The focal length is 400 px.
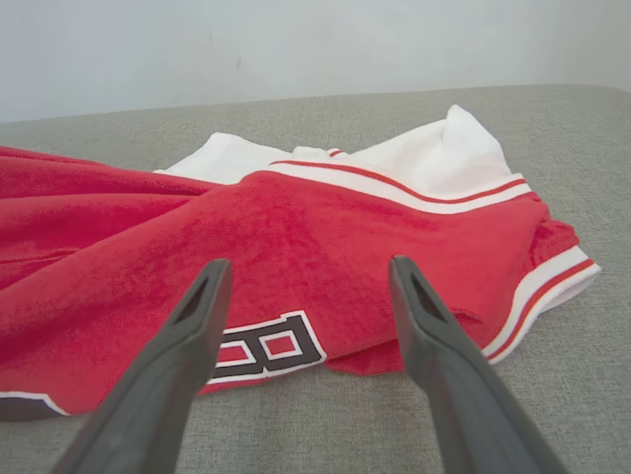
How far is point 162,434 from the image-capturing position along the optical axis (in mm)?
67

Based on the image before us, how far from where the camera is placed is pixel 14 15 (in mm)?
563

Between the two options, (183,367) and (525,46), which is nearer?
(183,367)

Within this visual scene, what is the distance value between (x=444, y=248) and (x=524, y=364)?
0.064 metres

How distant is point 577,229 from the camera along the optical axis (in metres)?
0.234

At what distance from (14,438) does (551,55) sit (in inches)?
28.17

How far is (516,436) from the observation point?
6.0 cm

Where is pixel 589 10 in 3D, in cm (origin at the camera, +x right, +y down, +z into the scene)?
(37.3, -31.0, 53.1)

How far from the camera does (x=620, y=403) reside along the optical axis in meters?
0.159

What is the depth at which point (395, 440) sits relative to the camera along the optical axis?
0.157 meters

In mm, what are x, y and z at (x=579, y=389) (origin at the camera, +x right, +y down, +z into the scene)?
(116, 67, 164)

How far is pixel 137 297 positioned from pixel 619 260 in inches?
10.19

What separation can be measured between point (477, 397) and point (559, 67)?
2.191ft

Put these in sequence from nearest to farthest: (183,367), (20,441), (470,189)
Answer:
(183,367) → (20,441) → (470,189)

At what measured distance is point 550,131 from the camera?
1.102ft

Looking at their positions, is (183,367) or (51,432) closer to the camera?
(183,367)

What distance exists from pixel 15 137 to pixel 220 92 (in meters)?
0.294

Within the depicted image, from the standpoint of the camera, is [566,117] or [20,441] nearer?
[20,441]

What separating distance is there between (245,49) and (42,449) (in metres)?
0.550

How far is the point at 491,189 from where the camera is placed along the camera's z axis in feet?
0.729

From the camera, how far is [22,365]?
0.184 meters

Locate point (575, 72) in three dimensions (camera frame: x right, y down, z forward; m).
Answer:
(0.385, -0.245, 0.580)

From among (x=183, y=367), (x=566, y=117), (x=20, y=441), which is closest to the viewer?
(x=183, y=367)
